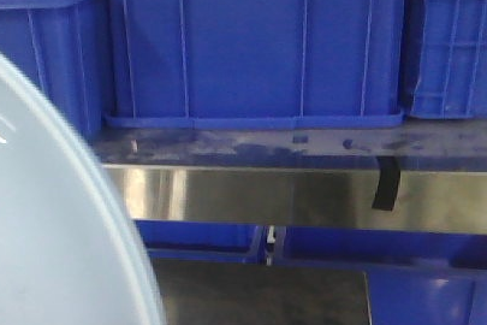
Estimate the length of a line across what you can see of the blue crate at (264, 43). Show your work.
Real size ≈ 32.8 cm
Edge pixels: (113, 46), (400, 42)
Size in pixels = sqrt((400 - 113)^2 + (46 - 42)^2) = 287 px
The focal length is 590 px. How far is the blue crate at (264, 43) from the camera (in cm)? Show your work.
Depth = focal length * real size / size in pixels = 590 * 32.8 / 287 = 67.4 cm
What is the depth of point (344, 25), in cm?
65.7
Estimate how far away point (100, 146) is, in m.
0.668
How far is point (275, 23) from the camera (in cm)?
67.2
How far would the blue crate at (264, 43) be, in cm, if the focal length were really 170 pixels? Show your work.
Depth = focal length * real size / size in pixels = 170 * 32.8 / 287 = 19.4 cm
